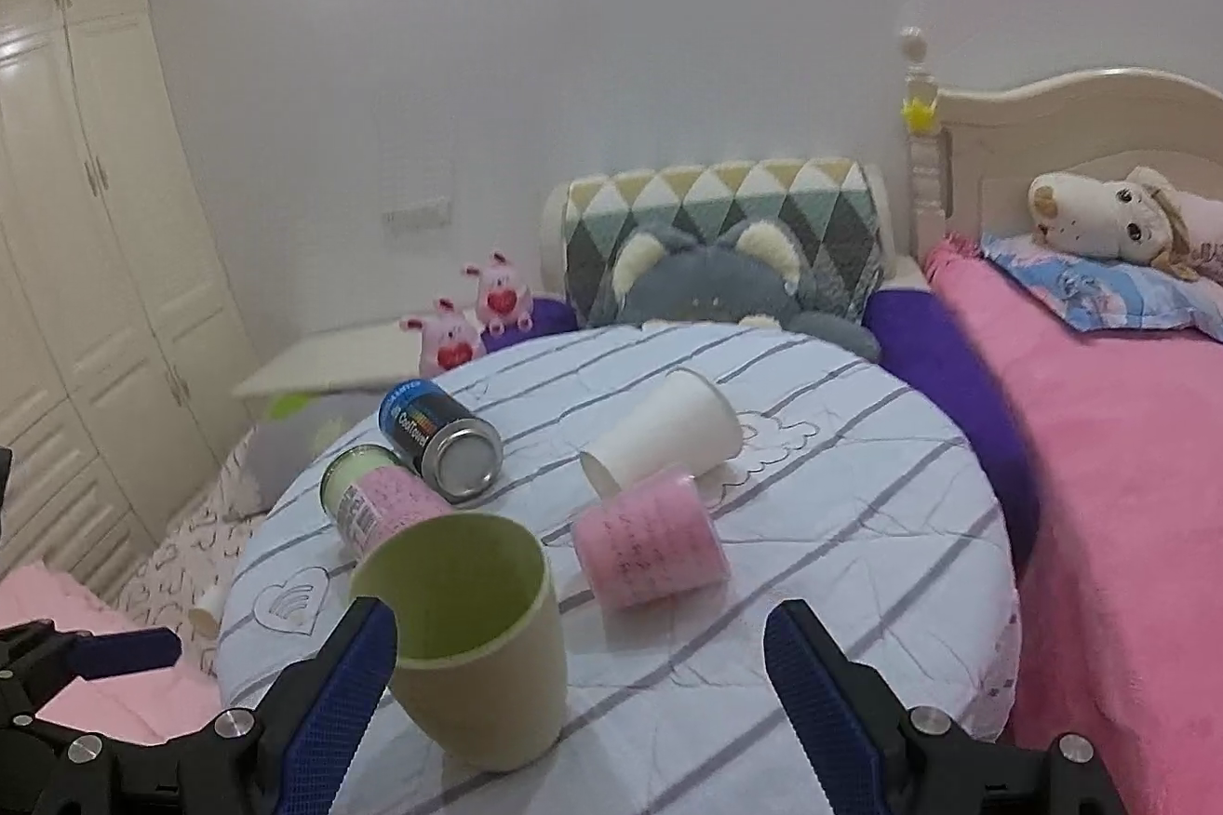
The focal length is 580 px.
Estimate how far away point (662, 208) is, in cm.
109.8
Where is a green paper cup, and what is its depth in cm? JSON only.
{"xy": [465, 586], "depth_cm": 23.9}
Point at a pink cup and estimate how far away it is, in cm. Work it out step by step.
Location: (646, 544)
Opposite edges: (584, 570), (709, 519)
Apparent size = √((709 − 584)² + (570 − 519)²) = 135 px
Actual size ≈ 6.6 cm
Distance = focal length × actual size / apparent size = 580 × 6.6 / 135 = 28.4 cm
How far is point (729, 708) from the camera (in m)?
0.233
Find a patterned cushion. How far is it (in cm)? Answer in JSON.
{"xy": [822, 200], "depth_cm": 98.1}
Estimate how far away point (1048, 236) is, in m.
0.788
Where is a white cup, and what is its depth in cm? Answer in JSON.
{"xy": [688, 427], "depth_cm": 33.7}
